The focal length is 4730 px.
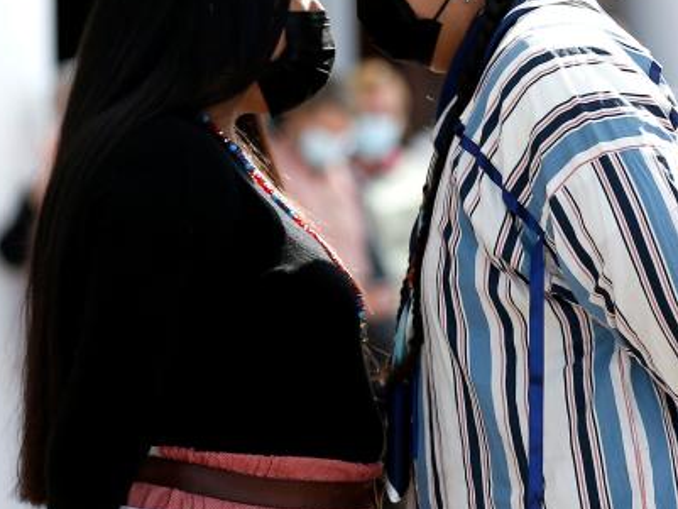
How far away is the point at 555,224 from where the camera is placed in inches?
192

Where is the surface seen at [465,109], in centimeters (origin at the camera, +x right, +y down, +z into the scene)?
(14, -16, 518)

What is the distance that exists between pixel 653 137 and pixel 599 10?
0.41 meters

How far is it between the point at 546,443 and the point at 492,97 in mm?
386

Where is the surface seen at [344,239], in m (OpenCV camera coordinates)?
(0.02, -0.05, 15.48)

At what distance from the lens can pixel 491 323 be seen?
500cm

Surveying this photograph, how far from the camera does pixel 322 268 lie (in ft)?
17.7

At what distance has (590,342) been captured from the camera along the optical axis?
4977 mm

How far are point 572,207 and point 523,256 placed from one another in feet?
0.34

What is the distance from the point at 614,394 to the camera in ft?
16.3

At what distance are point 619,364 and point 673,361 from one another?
4.9 inches

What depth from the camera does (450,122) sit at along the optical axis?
17.2 ft

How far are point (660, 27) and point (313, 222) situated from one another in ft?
39.4

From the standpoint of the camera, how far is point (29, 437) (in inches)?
221

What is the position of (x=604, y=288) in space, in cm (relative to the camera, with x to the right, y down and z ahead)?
(27, 3, 485)

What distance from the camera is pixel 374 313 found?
15.2 meters

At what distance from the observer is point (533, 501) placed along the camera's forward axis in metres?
4.95
